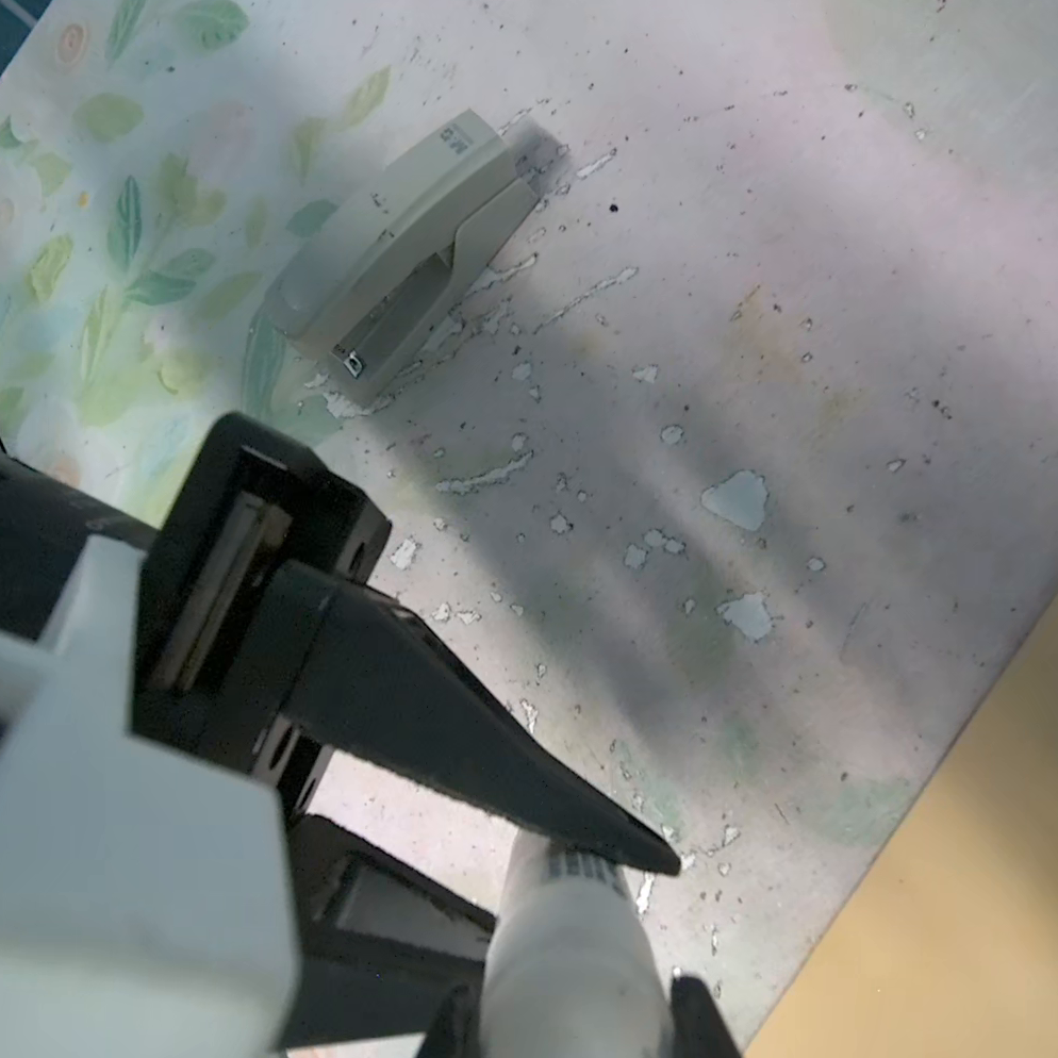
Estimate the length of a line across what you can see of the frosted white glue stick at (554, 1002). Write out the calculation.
Physical size ≈ 2.3 cm
Edges: (480, 1001), (670, 1004)
Size in the image = √((670 - 480)² + (1004 - 1001)²) = 190 px
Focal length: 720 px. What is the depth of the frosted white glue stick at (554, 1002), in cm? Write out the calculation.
Distance from the camera = focal length · physical size / size in the image = 720 · 2.3 / 190 = 8.7 cm
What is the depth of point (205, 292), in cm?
33.6
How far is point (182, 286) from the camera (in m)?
0.34
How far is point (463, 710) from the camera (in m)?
0.12
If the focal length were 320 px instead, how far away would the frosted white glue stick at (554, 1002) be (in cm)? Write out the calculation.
Distance from the camera = focal length · physical size / size in the image = 320 · 2.3 / 190 = 3.9 cm
